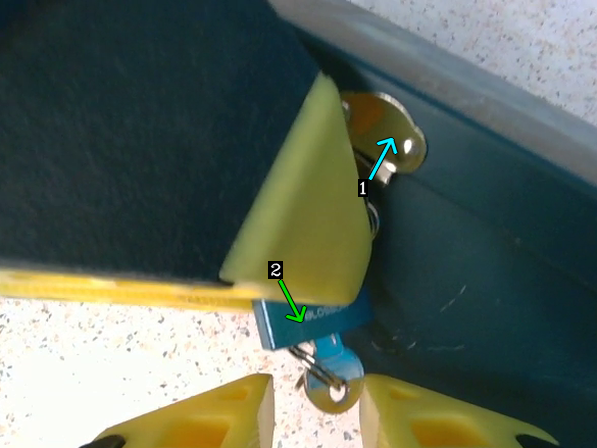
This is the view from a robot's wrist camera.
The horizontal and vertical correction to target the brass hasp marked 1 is 1 centimeter to the right and 6 centimeters up.
